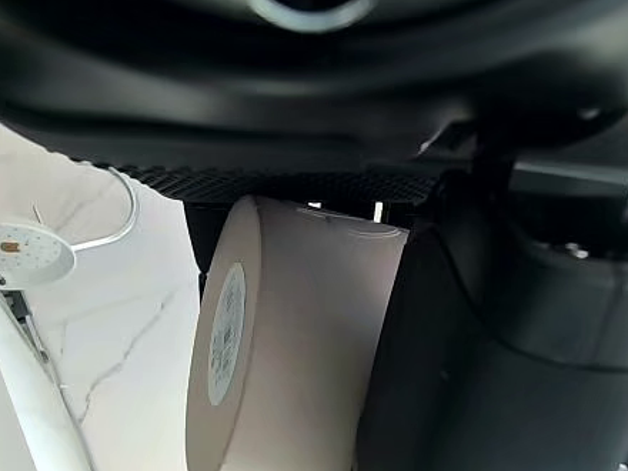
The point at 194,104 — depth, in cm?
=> 5.2 centimetres
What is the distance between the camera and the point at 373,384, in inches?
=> 2.9 inches
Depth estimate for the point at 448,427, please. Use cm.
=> 5.8 centimetres
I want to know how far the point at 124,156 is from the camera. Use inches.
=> 2.5 inches
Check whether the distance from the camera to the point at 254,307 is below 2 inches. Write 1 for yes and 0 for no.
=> 0
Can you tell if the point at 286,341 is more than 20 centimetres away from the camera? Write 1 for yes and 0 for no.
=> 0
